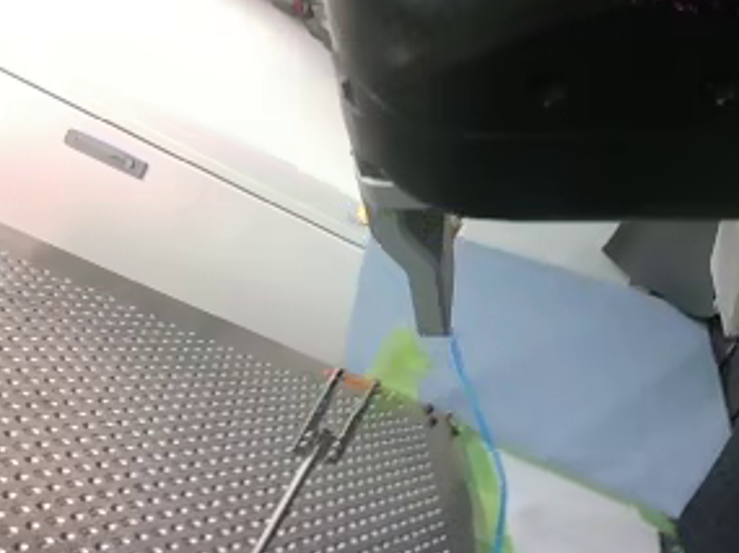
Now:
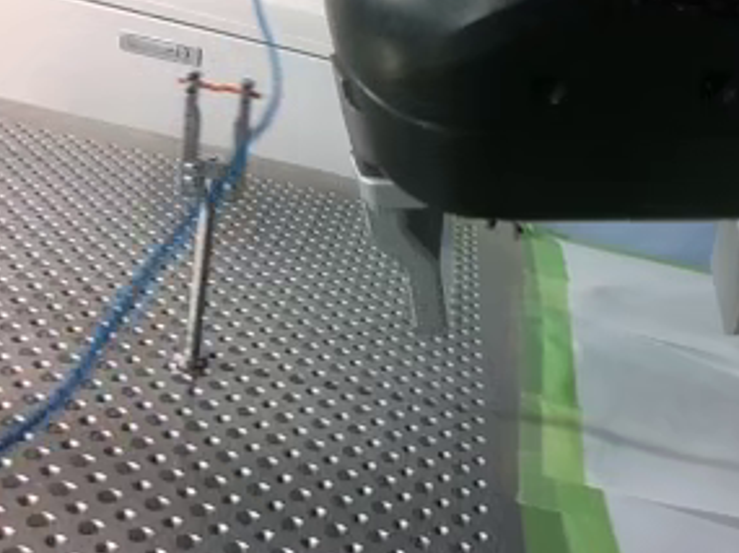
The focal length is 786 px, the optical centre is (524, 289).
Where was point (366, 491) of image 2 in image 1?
out of view
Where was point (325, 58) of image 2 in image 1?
[269, 200]
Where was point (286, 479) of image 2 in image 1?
out of view
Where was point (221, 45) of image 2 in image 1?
[167, 165]
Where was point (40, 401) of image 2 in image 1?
out of view
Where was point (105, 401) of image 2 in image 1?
out of view
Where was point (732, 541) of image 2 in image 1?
out of view
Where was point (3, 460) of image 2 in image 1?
out of view
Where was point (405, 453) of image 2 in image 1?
out of view
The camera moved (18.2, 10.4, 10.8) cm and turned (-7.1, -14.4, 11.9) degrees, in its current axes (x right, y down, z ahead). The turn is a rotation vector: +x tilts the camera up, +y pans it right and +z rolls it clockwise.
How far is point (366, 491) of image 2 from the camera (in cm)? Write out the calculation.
Same point in image 1: out of view, so can't triangulate
Depth by eye ~ 40.1 cm
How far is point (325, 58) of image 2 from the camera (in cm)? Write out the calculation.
Same point in image 1: (269, 200)
Lens distortion: small
Without the rotation = (269, 200) rotated by (7.1, 14.4, -11.9) degrees = (449, 140)
Shift in x = 449 - 325 = 124 px
Pixels from centre = 449 - 524 = -75 px
Depth = (focal length * move right - pixels from centre * move ahead) / shift = (786 * 18.2 - (-75) * 10.8) / 124 = (14305.2 - (-810)) / 124 = 15115.2 / 124 = 121.9 cm
